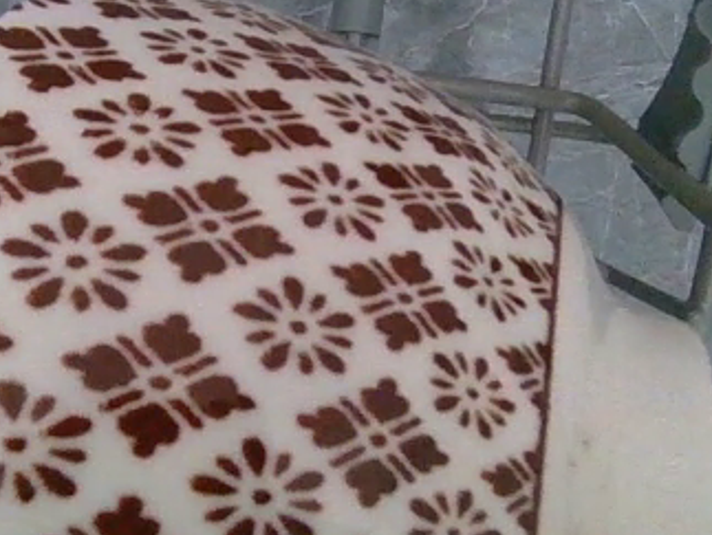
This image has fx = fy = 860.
what is distance of the patterned bowl at (199,456) to the camera
A: 0.03 m
B: 0.05 m

B

Identify the one closer to the camera: the spot at pixel (265,49) or the spot at pixel (635,53).
A: the spot at pixel (635,53)
B: the spot at pixel (265,49)

B

depth of the spot at pixel (417,166)
A: 0.07 m
B: 0.03 m
C: 0.15 m

A

What distance separates the spot at pixel (232,441) from the camera?
A: 0.03 m
B: 0.06 m

B

